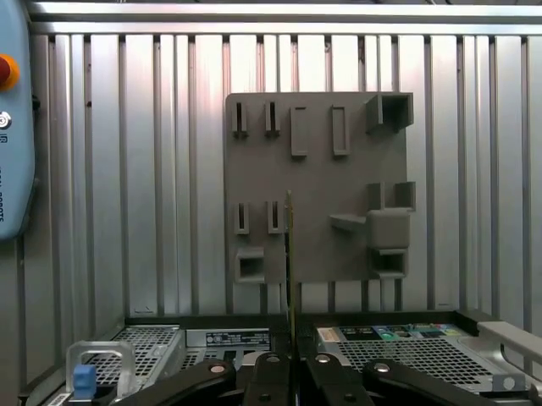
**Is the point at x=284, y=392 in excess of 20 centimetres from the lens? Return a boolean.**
false

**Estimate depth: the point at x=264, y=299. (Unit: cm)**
39.2 centimetres

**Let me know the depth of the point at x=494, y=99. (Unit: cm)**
40.2 centimetres

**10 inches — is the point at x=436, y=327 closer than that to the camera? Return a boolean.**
false

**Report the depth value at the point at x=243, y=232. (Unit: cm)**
36.0 centimetres

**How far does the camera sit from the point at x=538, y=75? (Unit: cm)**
40.1 centimetres

